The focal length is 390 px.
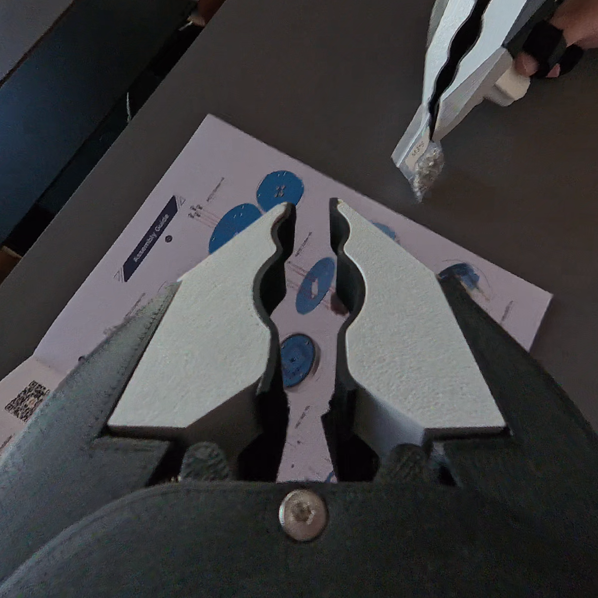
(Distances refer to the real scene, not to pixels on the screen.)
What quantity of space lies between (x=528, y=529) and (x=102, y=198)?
315mm

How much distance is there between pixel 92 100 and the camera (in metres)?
0.304

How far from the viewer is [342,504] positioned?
56 millimetres

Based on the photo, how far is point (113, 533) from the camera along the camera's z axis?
0.180ft

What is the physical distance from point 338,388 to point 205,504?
3.0cm

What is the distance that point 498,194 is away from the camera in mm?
276

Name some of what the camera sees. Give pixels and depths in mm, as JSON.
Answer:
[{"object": "dark grey table", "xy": [557, 279], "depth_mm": 267}, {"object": "bag", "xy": [427, 170], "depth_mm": 260}, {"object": "white printed sheet", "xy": [404, 228], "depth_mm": 278}]

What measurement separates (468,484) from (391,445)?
1.5cm

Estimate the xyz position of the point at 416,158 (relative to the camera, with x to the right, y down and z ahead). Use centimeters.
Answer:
(7.9, -9.5, 24.8)

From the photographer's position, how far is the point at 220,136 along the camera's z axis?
294 mm

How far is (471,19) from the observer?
22.8 centimetres

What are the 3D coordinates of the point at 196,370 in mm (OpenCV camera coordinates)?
(-19, 13, 77)

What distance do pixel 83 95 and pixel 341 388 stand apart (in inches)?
13.60

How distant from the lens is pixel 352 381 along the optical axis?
74 millimetres

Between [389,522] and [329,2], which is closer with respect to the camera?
[389,522]

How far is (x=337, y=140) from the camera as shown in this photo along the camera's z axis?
0.288 m
